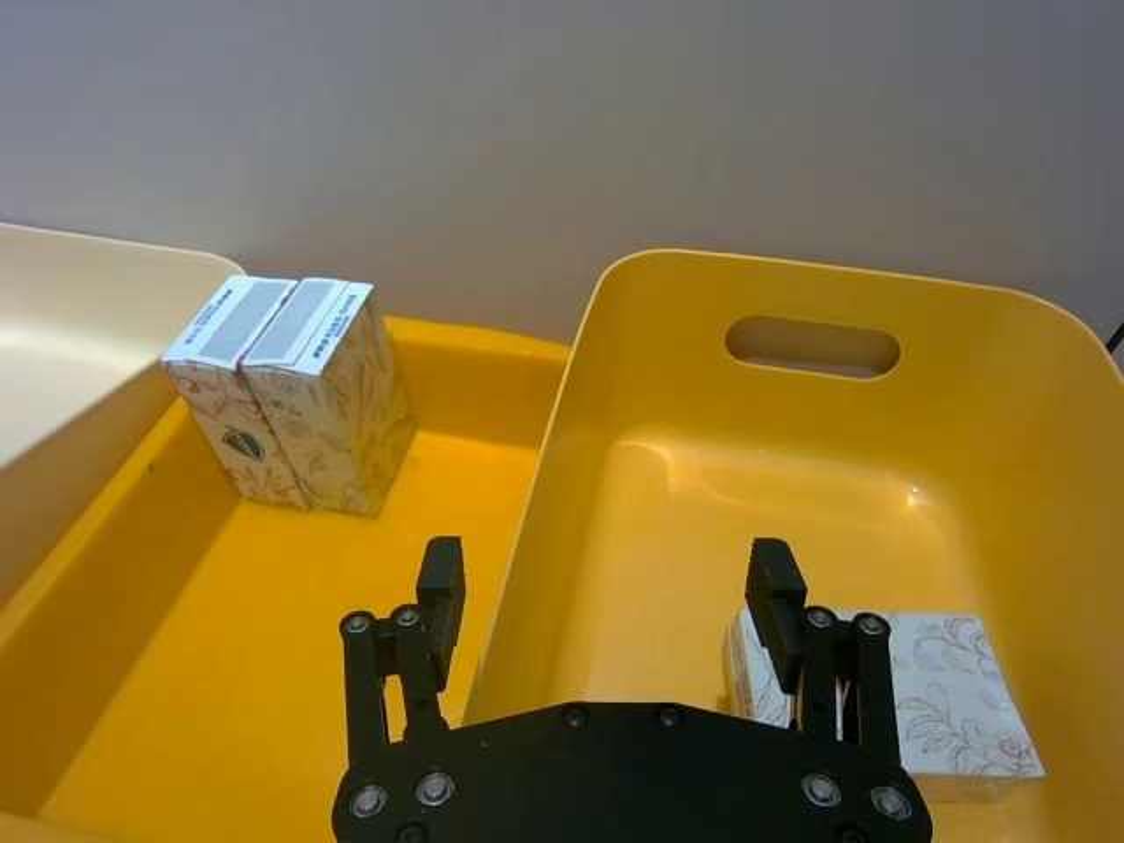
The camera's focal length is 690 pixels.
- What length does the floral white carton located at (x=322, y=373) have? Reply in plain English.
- The estimate for the length of the floral white carton located at (x=322, y=373) is 11.0 centimeters.
